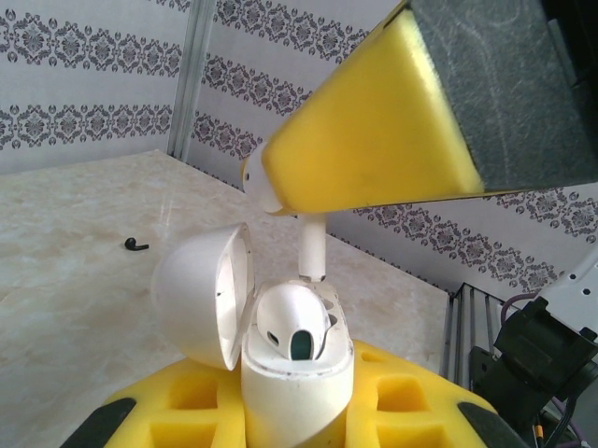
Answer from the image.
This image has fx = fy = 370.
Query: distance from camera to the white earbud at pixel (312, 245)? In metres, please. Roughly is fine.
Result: 0.08 m or so.
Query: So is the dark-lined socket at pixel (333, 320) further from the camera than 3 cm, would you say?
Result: yes
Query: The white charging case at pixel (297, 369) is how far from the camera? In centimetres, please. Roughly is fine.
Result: It's about 6 cm away.
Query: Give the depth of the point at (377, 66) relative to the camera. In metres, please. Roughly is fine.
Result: Looks like 0.06 m.
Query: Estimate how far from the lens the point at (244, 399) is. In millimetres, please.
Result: About 62 mm from the camera.
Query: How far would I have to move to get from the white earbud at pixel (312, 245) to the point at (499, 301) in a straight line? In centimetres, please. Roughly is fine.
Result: Approximately 76 cm.
